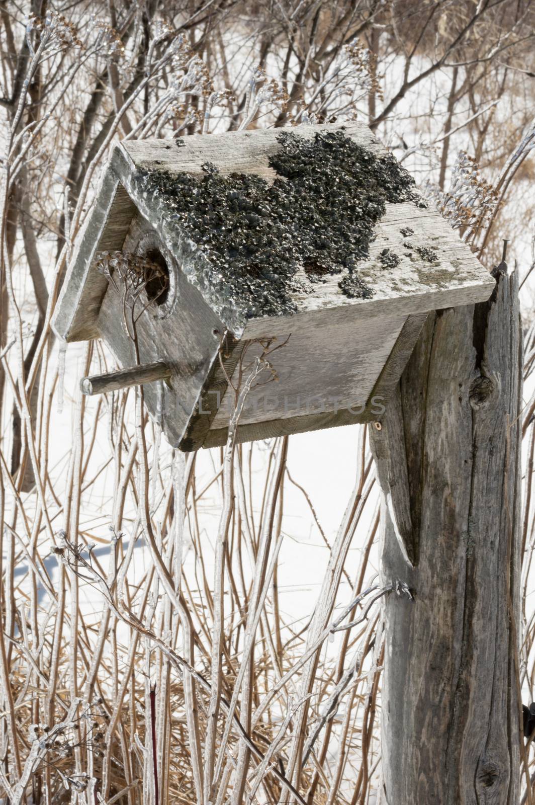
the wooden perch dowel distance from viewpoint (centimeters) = 78.5
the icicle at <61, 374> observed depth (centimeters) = 101.0
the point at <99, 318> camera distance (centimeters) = 96.3
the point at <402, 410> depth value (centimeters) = 83.4
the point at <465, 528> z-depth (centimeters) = 83.7
